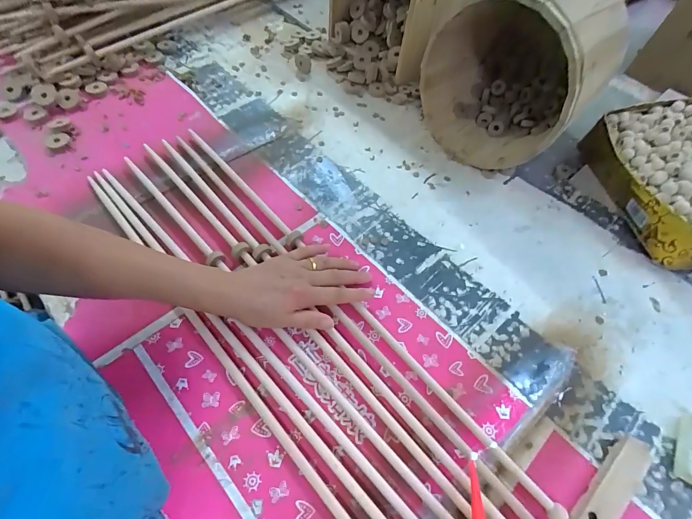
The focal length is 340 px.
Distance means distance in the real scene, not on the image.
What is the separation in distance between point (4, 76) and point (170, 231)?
1.648 feet

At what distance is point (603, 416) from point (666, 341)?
0.470 feet

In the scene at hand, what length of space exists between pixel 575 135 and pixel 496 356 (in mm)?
471

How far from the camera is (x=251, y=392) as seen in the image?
375mm

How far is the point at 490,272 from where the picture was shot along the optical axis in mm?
480

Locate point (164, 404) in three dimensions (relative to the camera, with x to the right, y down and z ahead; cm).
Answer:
(-20.1, 16.0, 36.7)

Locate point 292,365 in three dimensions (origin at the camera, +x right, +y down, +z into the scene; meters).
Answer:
(-0.063, 0.124, 0.395)

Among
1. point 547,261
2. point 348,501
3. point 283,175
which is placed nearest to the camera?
point 348,501

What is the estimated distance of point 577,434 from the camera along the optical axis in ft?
1.23

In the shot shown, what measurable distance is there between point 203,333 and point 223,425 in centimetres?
10.8

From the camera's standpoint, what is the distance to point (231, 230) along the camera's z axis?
480 millimetres

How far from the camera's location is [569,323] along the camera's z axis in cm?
44.4

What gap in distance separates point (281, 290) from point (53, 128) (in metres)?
0.49

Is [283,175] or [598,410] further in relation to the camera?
[283,175]

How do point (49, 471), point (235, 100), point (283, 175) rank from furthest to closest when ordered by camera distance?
point (235, 100) → point (283, 175) → point (49, 471)

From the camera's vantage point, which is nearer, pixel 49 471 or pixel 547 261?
pixel 49 471

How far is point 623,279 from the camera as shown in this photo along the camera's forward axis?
19.02 inches

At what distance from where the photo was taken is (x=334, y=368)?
398 millimetres

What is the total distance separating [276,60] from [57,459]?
0.74 metres

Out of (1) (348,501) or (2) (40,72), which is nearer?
(1) (348,501)

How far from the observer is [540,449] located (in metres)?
0.36

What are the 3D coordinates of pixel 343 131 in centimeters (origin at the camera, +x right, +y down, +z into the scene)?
(-0.6, -22.7, 61.9)

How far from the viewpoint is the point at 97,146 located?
22.12 inches
